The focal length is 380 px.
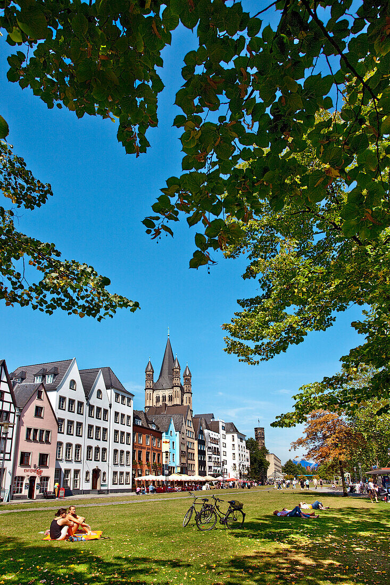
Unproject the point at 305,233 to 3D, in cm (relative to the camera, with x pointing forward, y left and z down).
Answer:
(1197, -351, -188)

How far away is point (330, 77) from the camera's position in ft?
9.73

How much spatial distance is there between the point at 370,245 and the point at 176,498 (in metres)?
37.7

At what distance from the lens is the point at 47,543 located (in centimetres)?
1047

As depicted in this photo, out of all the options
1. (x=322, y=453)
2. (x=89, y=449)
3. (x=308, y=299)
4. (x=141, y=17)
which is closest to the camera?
(x=141, y=17)

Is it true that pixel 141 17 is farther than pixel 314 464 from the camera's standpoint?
No

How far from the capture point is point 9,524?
1534 centimetres

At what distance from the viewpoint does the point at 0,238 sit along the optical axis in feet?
25.0

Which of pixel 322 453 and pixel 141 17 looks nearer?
pixel 141 17

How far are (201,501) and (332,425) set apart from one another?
51.6 ft

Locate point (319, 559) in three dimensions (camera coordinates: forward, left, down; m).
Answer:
(8.59, -2.83, 6.06)

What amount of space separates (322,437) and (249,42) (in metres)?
41.5

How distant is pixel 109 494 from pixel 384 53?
167 ft

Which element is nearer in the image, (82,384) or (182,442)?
(82,384)

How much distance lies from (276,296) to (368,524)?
11.0 m

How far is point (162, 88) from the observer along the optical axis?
11.0 feet

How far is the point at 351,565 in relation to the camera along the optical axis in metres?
8.00

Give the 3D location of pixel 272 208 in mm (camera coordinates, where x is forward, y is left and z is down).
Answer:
(3896, -801, -870)

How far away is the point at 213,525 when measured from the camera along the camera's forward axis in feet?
43.2

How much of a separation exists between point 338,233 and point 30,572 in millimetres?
10660

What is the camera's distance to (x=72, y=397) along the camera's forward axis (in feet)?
142

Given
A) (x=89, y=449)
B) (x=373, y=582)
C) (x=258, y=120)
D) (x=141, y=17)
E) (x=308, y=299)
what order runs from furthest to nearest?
1. (x=89, y=449)
2. (x=308, y=299)
3. (x=373, y=582)
4. (x=258, y=120)
5. (x=141, y=17)

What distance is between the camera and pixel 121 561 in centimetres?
821
